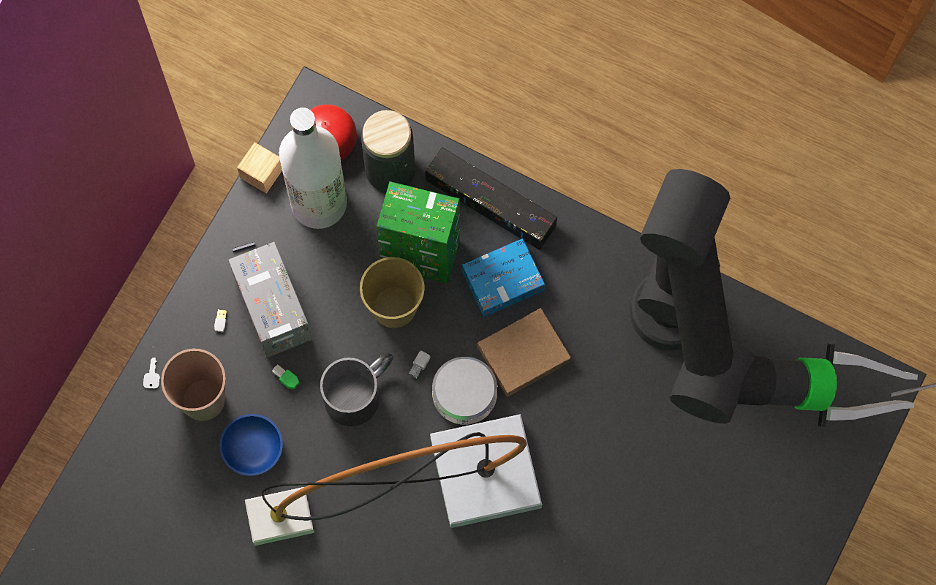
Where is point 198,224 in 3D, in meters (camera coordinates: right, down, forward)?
(-0.470, -0.119, 3.602)

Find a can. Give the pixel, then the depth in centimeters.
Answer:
(464,390), 267.9 centimeters

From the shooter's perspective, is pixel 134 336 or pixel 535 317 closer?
pixel 535 317

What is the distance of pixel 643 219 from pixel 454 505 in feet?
3.589

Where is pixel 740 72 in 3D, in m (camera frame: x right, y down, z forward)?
(0.487, -0.394, 3.690)

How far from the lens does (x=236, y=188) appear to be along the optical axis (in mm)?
2797

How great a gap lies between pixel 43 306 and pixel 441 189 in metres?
0.782

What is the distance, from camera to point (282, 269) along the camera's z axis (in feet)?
8.801

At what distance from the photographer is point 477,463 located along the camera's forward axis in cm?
265.8

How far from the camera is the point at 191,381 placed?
270.6 cm

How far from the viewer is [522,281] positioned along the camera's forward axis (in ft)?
8.953

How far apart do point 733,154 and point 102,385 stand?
3.837 ft

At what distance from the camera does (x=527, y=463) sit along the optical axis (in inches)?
104.67

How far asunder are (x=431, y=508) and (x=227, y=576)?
27.4 centimetres

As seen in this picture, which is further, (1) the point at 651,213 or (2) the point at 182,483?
(2) the point at 182,483

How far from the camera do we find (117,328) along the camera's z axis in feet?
11.635

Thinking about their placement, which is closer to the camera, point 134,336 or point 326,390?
point 326,390

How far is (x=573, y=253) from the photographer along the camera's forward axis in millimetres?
2772
